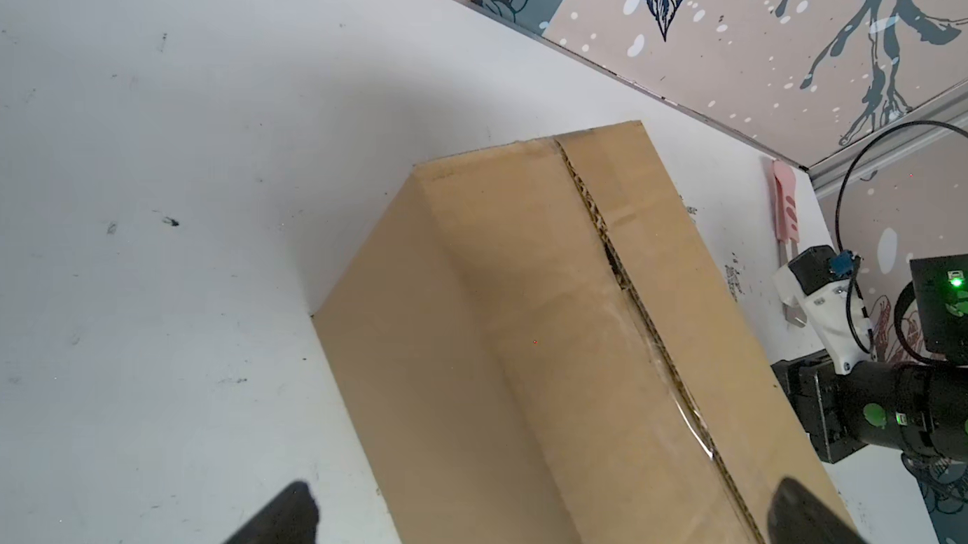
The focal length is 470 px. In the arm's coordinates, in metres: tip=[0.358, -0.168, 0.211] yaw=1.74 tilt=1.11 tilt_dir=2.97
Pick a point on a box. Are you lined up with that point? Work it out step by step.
Box: pixel (577, 428)
Going straight down, the gripper lands at: (313, 524)
Error right in the picture ≈ 0.040 m
Error up in the picture ≈ 0.022 m
Picture right, in the arm's axes = (cos(yaw), sin(yaw)) = (cos(1.74), sin(1.74)) = (-0.168, 0.986)
Picture up, in the arm's axes = (-sin(yaw), cos(yaw)) = (-0.986, -0.168)
Move = error right × picture right + error up × picture up = 0.040 × (-0.168, 0.986) + 0.022 × (-0.986, -0.168) = (-0.028, 0.036) m
New position = tip + move = (0.358, -0.168) + (-0.028, 0.036) = (0.330, -0.132) m
Distance to move = √((-0.028)² + 0.036²) = 0.046 m
Lined up (within 0.02 m)? 0.046 ≥ 0.02, so no
